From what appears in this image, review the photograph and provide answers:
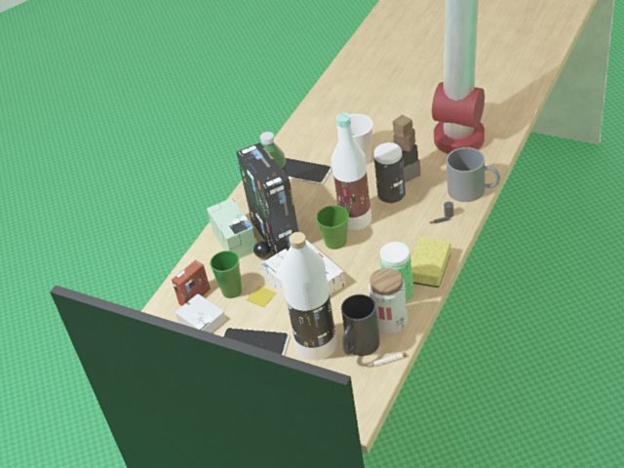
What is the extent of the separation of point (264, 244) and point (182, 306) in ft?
0.79

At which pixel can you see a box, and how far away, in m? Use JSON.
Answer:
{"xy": [201, 314], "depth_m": 2.158}

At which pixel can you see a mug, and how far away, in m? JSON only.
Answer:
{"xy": [467, 175], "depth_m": 2.298}

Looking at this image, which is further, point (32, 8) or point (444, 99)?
point (32, 8)

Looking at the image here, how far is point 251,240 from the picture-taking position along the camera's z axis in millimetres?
2291

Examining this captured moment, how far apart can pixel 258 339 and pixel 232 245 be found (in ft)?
0.86

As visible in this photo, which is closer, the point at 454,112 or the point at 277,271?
the point at 277,271

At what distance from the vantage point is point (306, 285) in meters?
1.91

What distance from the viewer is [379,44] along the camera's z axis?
2.88 metres

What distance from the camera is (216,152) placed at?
12.379 ft

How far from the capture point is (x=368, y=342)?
80.02 inches

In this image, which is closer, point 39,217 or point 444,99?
point 444,99

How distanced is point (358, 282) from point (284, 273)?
0.33m

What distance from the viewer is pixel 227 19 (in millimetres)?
4459

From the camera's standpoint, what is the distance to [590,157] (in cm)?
350.2

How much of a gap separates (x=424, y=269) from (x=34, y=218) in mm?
1922

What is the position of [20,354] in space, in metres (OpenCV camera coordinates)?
(-0.917, 0.379, 3.150)

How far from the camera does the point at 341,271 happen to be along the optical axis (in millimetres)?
2178

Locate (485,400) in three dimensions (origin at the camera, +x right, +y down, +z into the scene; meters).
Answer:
(0.487, 0.468, 2.814)
